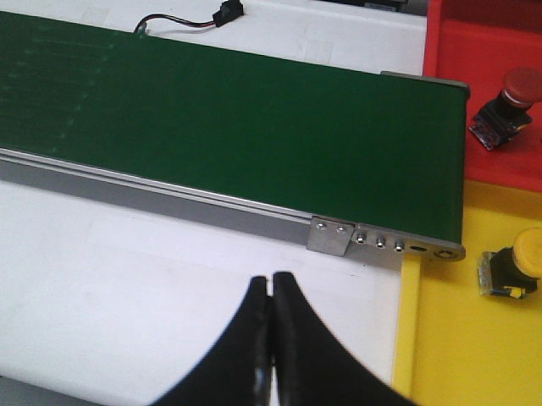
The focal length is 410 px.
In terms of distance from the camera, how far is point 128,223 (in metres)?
0.392

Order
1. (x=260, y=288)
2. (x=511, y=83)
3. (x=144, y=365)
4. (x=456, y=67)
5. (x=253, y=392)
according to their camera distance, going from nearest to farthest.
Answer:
(x=253, y=392)
(x=260, y=288)
(x=144, y=365)
(x=511, y=83)
(x=456, y=67)

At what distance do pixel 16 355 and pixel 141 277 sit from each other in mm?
112

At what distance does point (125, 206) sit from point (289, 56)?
251mm

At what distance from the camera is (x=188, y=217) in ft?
1.293

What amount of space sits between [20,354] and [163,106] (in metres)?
0.235

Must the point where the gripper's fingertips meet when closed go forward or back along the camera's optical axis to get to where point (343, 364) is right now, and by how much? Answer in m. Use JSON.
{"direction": "back", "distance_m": 0.046}

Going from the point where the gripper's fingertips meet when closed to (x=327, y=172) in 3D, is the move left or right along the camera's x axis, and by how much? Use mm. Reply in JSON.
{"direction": "right", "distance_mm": 42}

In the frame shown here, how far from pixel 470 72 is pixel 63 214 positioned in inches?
17.69

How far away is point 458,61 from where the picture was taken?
470mm

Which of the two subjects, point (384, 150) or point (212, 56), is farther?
point (212, 56)

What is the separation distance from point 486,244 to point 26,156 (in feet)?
1.308

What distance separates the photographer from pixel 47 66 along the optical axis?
0.385 metres

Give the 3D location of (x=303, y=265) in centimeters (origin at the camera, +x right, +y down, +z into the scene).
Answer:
(2.7, 6.3, 37.0)

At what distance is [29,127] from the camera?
35.4 cm

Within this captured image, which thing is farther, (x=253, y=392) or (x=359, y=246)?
(x=359, y=246)

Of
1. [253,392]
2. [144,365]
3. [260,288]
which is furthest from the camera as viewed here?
[144,365]

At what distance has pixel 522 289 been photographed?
31.7 centimetres

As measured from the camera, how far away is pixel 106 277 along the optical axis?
0.369 meters

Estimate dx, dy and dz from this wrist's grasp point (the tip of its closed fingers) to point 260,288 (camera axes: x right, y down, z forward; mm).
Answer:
(-4, -8, -14)

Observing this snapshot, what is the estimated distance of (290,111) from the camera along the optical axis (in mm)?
359

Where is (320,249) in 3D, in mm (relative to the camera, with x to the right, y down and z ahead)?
(41, 48, 364)

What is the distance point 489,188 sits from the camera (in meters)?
0.367

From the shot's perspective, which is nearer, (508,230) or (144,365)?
(144,365)

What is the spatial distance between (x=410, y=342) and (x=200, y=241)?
19.6 cm

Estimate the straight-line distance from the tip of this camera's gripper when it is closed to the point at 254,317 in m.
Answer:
0.029

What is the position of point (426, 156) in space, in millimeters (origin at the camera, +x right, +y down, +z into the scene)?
(123, -30, 335)
